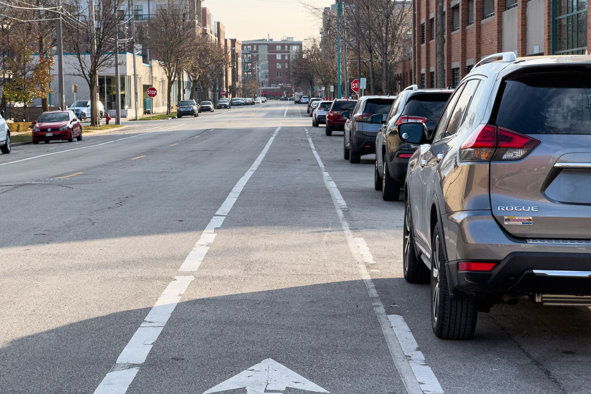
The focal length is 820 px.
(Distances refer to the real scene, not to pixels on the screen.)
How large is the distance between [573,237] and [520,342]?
1115 millimetres

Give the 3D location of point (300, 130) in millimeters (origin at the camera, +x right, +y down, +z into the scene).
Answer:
(253, -3713, 45972)

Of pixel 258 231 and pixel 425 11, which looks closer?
pixel 258 231

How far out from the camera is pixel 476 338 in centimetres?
571

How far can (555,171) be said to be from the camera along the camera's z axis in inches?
189

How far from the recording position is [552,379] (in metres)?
4.80

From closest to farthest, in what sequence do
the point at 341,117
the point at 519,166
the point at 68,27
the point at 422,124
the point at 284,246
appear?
1. the point at 519,166
2. the point at 422,124
3. the point at 284,246
4. the point at 341,117
5. the point at 68,27

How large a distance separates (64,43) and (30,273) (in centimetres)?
5595

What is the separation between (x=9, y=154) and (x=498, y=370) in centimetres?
2732

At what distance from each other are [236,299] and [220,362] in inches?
65.9

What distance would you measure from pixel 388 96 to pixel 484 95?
15.7 meters

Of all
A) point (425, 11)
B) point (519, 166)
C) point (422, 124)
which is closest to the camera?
point (519, 166)

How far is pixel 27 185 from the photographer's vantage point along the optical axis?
16.4 meters

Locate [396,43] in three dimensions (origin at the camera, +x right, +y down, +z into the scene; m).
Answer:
(6.35, -9.67, 51.62)

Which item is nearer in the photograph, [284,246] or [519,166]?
[519,166]

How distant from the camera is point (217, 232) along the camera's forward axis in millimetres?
10213

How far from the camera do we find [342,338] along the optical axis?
563 centimetres

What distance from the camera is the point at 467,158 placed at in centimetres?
504

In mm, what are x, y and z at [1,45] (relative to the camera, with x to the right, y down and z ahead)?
(-16690, -8615, 46279)

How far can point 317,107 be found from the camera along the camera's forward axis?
170 ft

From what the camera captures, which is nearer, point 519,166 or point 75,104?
point 519,166

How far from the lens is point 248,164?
21.8 meters

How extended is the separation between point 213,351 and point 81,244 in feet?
14.8
